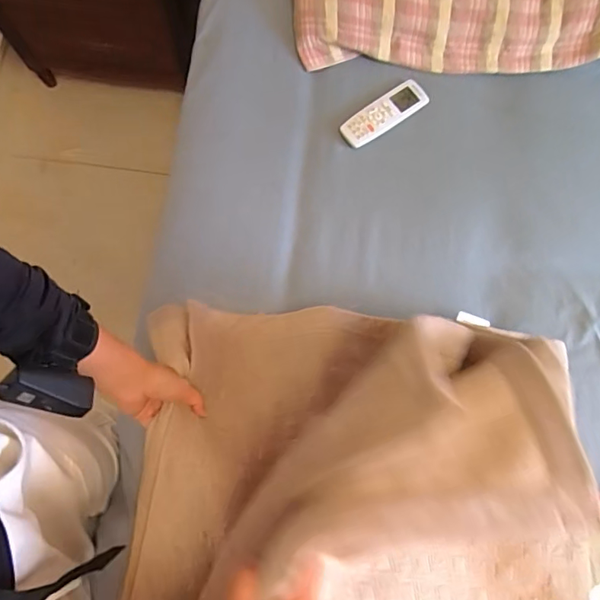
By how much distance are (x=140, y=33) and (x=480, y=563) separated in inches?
49.36

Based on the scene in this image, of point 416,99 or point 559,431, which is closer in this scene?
point 559,431

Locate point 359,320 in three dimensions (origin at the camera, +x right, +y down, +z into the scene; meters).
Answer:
(0.081, 0.027, 0.652)

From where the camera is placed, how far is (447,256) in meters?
0.763

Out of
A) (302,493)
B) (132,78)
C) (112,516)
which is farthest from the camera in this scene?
(132,78)

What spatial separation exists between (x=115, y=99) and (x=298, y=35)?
2.658 ft

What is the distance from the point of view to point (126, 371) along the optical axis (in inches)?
19.13

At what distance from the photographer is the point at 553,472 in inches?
14.89

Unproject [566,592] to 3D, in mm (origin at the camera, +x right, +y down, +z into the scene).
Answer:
(326, 359, 589)

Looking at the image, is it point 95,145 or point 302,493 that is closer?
point 302,493

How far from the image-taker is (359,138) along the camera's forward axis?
0.784m

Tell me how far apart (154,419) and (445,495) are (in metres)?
0.339

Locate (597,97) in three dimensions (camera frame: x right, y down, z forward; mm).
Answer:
(501, -342, 812)

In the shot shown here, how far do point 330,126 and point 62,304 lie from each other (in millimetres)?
546

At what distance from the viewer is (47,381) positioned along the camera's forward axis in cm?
39.6

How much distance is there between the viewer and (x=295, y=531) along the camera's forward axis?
35.1cm

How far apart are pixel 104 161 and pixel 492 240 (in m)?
1.080

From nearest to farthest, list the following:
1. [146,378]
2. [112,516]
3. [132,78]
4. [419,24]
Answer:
[146,378] → [112,516] → [419,24] → [132,78]

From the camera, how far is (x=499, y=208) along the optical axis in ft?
2.563

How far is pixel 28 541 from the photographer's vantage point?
1.212 ft

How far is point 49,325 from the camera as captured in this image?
40.2 cm

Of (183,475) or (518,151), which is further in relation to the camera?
(518,151)

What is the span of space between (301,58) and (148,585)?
0.806m
